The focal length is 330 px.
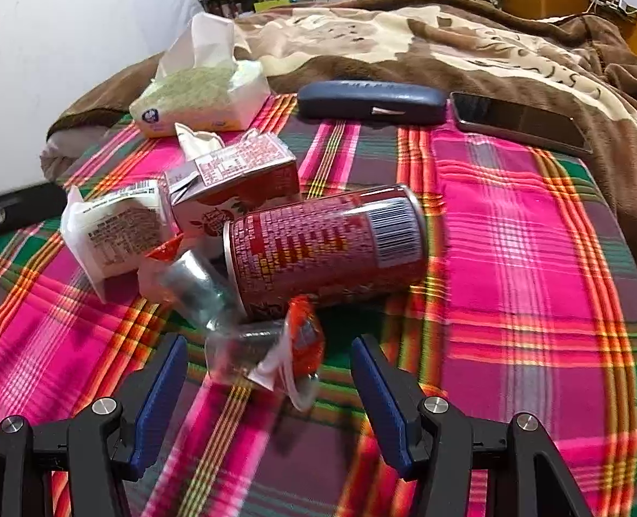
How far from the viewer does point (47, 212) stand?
0.363 feet

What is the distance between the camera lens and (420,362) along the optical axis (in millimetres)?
141

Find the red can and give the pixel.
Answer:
(328,246)

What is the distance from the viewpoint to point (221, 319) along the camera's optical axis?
0.142m

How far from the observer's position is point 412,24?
0.818m

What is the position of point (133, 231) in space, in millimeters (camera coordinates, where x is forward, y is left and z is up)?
(167, 103, 16)

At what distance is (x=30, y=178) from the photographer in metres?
0.921

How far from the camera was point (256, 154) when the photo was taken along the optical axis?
17.3 centimetres

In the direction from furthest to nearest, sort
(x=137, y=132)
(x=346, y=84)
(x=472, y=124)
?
1. (x=137, y=132)
2. (x=346, y=84)
3. (x=472, y=124)

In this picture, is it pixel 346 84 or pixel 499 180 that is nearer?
pixel 499 180

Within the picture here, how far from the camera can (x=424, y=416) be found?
7.5 centimetres

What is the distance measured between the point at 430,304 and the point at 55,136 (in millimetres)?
788

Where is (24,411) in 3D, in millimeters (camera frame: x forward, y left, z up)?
(122, 167, -93)

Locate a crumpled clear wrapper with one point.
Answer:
[263, 348]

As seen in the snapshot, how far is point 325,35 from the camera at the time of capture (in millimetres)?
811

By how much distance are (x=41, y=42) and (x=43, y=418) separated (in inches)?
59.36

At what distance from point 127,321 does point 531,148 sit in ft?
1.158

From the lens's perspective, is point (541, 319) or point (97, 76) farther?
point (97, 76)

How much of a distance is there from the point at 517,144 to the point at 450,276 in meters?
0.184
